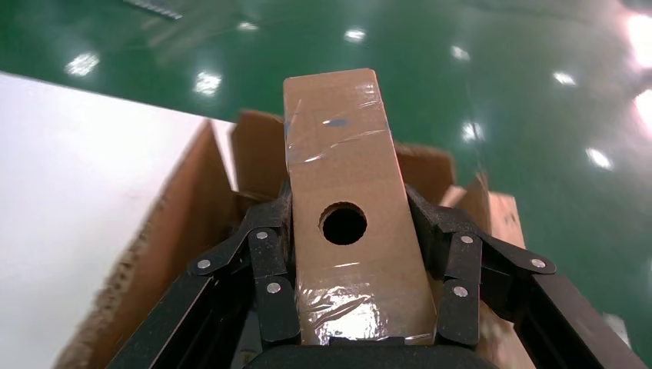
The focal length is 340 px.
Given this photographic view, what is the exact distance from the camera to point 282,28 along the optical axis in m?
0.779

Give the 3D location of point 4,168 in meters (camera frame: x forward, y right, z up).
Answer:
(0.524, -0.510, 0.031)

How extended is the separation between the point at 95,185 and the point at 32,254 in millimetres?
122

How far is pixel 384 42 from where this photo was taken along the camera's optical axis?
784mm

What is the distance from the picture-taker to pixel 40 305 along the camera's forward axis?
42.6 centimetres

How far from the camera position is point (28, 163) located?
53.3cm

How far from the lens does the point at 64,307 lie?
427 millimetres

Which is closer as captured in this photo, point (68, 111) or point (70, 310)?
point (70, 310)

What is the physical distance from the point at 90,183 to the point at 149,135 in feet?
0.391

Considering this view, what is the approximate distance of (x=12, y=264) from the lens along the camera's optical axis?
0.449m

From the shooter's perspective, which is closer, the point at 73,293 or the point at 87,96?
the point at 73,293

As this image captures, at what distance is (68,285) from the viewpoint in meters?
0.441

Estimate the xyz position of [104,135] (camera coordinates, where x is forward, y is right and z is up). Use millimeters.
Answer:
(571, -383, 90)

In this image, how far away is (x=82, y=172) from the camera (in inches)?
20.90

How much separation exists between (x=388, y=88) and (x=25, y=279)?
2.226 feet

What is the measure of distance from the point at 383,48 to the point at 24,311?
786mm

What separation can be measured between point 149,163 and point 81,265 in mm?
180

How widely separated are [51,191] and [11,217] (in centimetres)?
5.8

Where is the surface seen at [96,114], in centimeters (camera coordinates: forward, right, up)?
(59.6, -41.5, 13.3)

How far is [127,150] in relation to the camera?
56.0 centimetres
